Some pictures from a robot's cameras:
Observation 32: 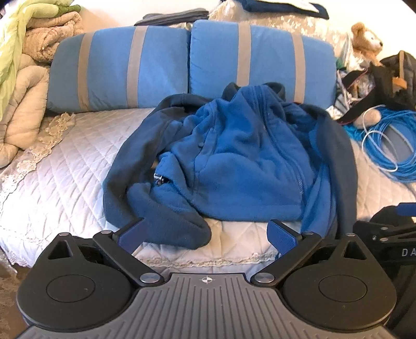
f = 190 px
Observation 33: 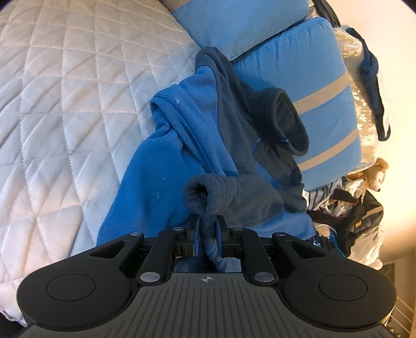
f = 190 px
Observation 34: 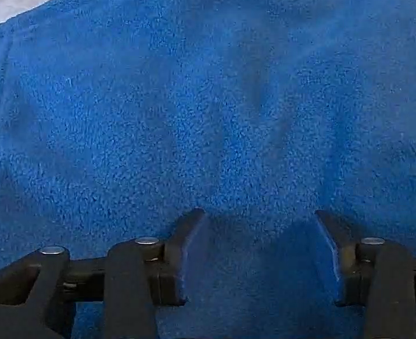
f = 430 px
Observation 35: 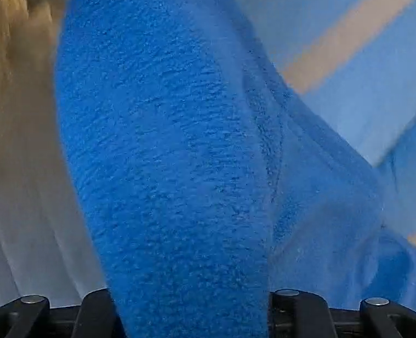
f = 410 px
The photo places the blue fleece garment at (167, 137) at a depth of 80 mm.
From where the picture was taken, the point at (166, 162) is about 80 mm away.
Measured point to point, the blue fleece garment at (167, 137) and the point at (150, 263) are 25 mm apart.
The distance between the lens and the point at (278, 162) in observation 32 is 359 mm.
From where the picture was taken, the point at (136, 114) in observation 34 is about 171 mm away.
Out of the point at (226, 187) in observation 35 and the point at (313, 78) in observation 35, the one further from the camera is the point at (313, 78) in observation 35.
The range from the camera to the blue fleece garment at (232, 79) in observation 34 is 172 mm.
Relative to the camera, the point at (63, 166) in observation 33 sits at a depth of 133 mm.
